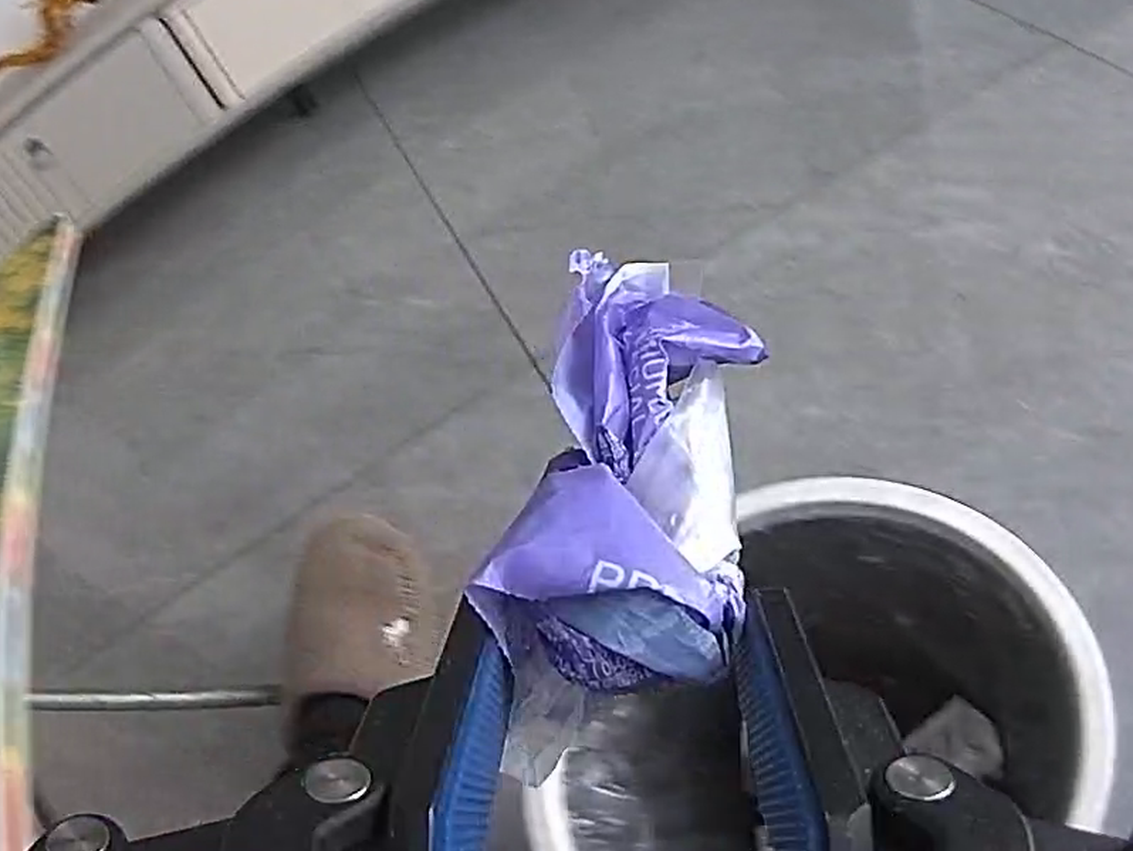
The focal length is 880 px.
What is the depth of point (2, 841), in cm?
18.4
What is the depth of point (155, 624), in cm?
87.0
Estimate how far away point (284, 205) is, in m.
1.359
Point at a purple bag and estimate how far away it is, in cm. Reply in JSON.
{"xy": [616, 587], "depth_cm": 11.2}
